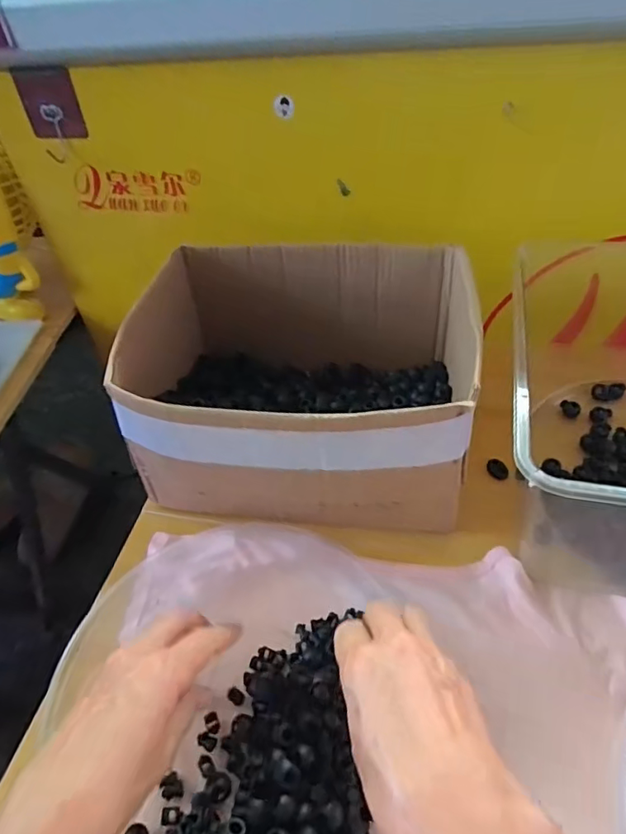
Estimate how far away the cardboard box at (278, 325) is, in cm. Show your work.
Opposite edges: (103, 381), (481, 381)
True span: about 33.8 cm
Apparent span = 481 - 103 = 378 px
Focal length: about 530 px
Depth = focal length * true span / apparent span = 530 * 33.8 / 378 = 47.4 cm
